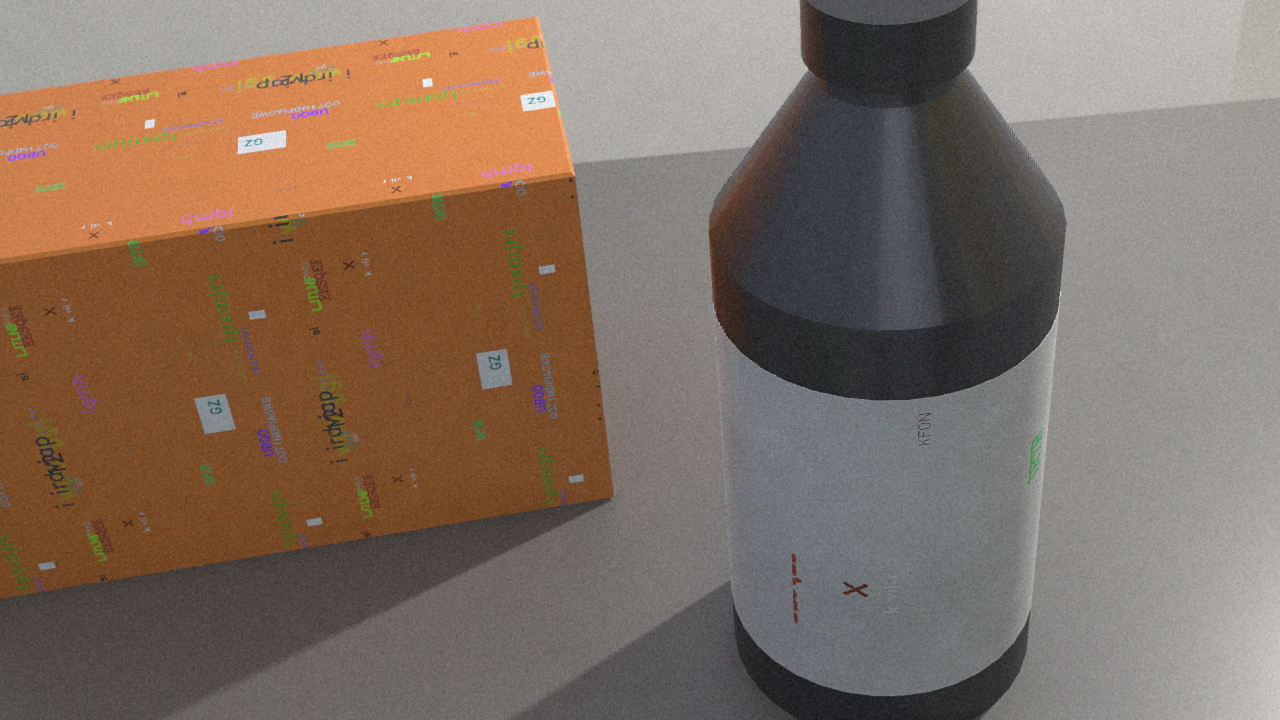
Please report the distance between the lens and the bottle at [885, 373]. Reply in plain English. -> It's about 312 mm away.
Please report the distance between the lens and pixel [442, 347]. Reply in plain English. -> It's about 403 mm away.
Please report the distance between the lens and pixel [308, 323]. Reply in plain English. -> It's about 393 mm away.
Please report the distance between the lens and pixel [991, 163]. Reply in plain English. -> It's about 308 mm away.
